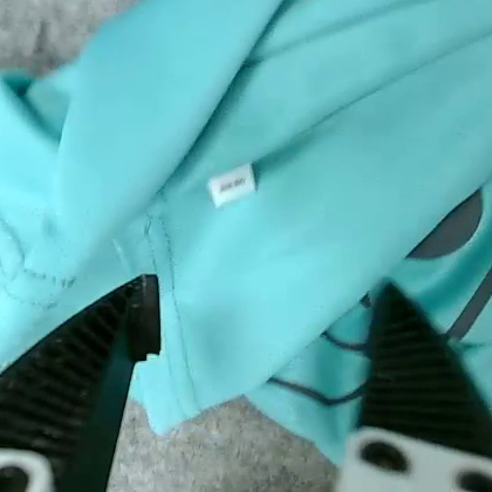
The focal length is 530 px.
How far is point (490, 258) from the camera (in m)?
0.15
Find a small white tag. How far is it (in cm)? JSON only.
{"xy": [231, 183], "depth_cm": 15.4}
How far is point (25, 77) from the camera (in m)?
0.17
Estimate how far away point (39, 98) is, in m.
0.17
